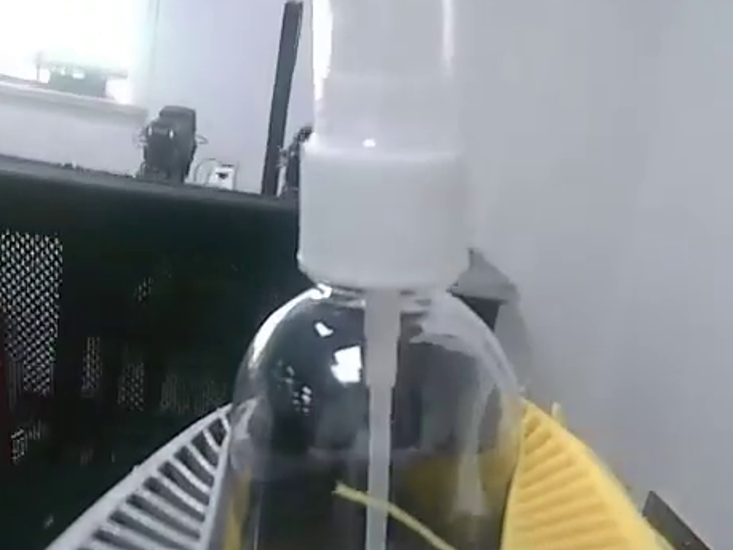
how far past the bottle at (x=350, y=384) is the point at (x=55, y=325), depth-wise
(Unit: centimeters) Return JSON. -> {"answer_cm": 31.6}
How far is the point at (x=414, y=63) from where the picture was taken? (Unit: centimeters) Return JSON. -> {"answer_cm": 9.1}
Is the point at (x=217, y=32) farther from the camera than the point at (x=713, y=506), or is it the other way around? Return JSON. -> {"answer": "point at (x=217, y=32)"}
What is the distance between the camera and the point at (x=280, y=274)? (Unit: centimeters) Return JSON. -> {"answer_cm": 38.7}
Determine the distance from the bottle at (x=350, y=384) to the point at (x=217, y=32). (Unit: centimeters) Return JSON. -> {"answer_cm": 147.5}
Let me know the depth of the point at (x=187, y=72). (Unit: centimeters) Return JSON. -> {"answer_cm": 151.0}
